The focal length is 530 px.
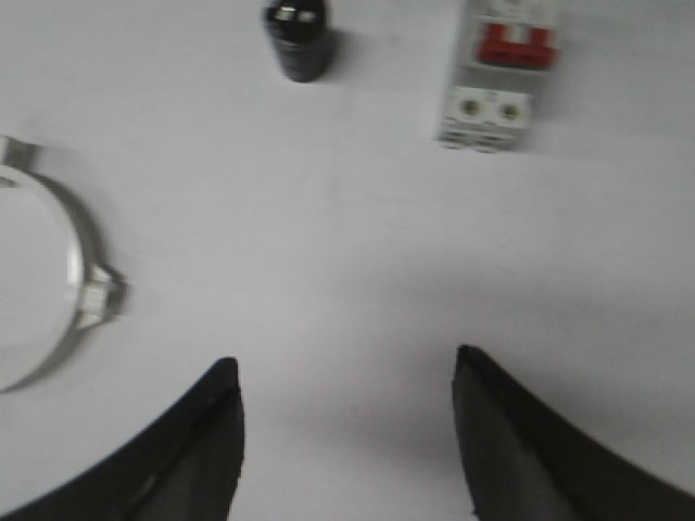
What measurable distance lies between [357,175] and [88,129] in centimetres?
14.8

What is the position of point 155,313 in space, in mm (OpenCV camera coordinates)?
(-100, 35, 284)

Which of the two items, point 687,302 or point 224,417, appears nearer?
point 224,417

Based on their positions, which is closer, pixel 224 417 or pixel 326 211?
pixel 224 417

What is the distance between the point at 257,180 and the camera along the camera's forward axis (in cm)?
28.9

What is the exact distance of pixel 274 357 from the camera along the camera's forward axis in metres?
0.28

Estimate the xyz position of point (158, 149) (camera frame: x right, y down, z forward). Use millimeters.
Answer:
(-101, -53, 291)

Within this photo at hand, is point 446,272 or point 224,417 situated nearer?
point 224,417

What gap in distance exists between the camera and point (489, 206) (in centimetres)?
28.6

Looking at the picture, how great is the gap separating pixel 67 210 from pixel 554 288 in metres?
0.26

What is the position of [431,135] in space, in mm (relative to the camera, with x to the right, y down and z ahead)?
(47, -61, 288)

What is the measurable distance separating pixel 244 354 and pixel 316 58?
0.16 meters

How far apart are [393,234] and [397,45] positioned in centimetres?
10.3

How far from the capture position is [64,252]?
0.943 feet

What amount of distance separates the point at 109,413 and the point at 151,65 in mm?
187

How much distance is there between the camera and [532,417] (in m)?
0.09

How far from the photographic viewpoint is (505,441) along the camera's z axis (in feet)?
0.28

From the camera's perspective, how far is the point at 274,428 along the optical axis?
27.9 centimetres

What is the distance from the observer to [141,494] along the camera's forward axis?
6.7 centimetres

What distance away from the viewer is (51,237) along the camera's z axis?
0.29m

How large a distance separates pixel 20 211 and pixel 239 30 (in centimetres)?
15.3
